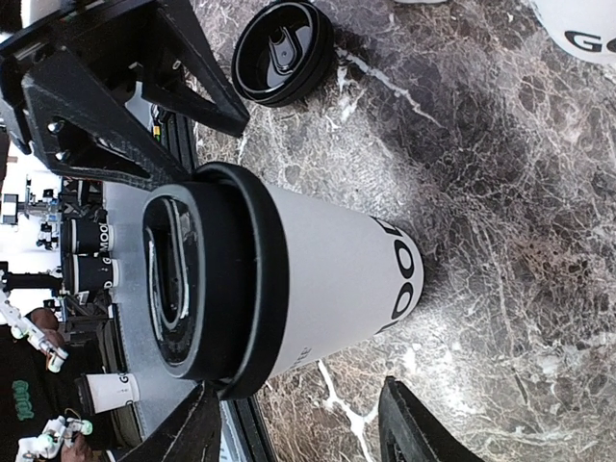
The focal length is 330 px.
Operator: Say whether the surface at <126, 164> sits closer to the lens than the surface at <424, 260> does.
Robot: yep
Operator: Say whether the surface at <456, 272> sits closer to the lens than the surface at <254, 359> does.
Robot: nope
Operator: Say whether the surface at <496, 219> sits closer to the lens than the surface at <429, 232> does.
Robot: yep
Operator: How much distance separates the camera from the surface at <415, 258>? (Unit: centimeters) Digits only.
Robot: 16.4
